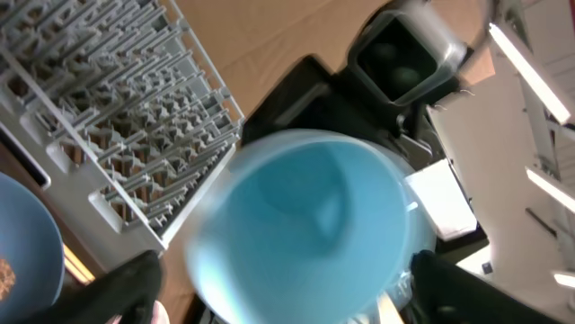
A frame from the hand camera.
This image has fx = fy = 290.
Prompt: In gripper-forward terms, how far away is the blue plate at (30, 238) from the tips in cm? Number only.
Response: 16.9

Prompt: Do you need to move left to be aligned with the blue plate at (30, 238)?
Response: Yes

